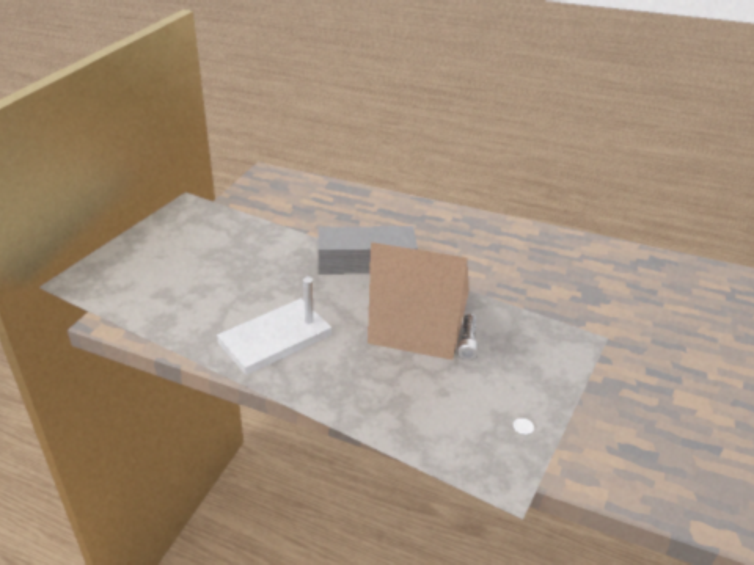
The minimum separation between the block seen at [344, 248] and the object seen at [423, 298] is 0.007 m.
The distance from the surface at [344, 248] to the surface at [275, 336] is 0.174 m.
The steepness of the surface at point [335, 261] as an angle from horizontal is 90°.
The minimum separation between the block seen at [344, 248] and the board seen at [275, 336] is 0.074 m.
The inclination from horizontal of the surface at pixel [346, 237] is 0°.
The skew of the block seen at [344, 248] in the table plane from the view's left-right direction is 4°.
